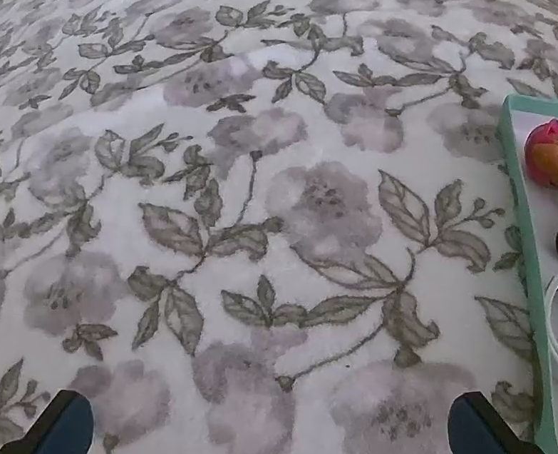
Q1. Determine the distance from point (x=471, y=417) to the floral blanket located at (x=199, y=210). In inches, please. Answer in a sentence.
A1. The direct distance between point (x=471, y=417) and the floral blanket located at (x=199, y=210) works out to 8.2 in.

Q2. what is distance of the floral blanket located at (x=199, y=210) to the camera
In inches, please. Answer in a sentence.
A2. Seen from the camera, the floral blanket located at (x=199, y=210) lies at a depth of 10.5 in.

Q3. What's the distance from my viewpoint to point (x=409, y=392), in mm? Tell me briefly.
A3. The z-distance from the camera to point (x=409, y=392) is 194 mm.

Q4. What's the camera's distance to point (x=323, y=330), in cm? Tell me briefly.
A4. The distance from the camera to point (x=323, y=330) is 21.8 cm.

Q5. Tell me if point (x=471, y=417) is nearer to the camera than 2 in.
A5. no

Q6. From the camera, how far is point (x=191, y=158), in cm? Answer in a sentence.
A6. Relative to the camera, point (x=191, y=158) sits at a depth of 29.1 cm.

